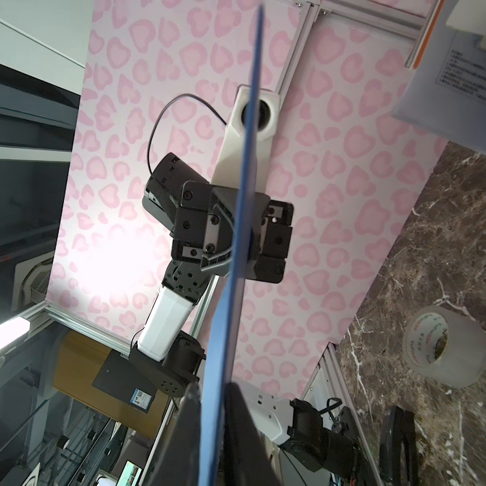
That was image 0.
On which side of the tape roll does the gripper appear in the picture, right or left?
left
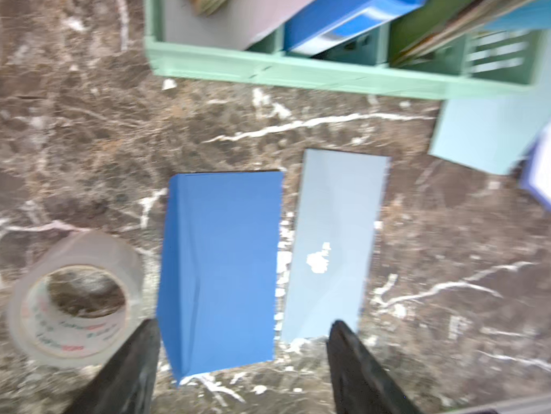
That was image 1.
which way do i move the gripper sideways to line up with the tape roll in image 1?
left
